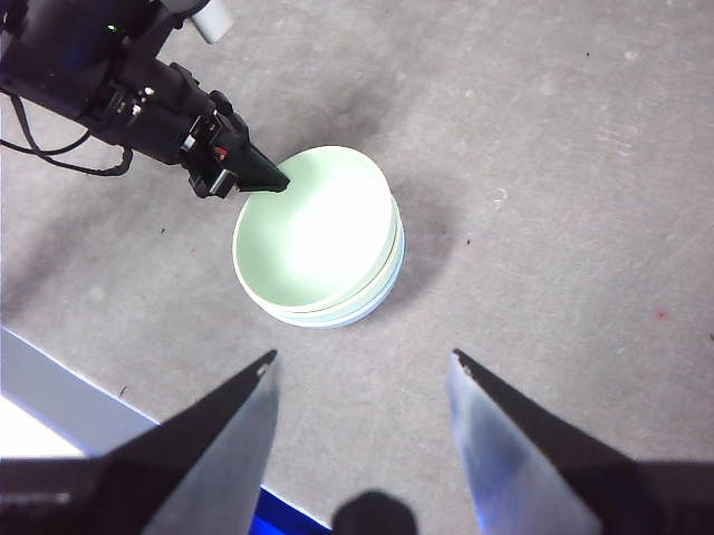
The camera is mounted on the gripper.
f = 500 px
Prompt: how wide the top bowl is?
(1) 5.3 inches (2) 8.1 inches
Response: 1

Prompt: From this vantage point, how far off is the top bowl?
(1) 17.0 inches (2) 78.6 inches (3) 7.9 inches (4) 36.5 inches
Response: 1

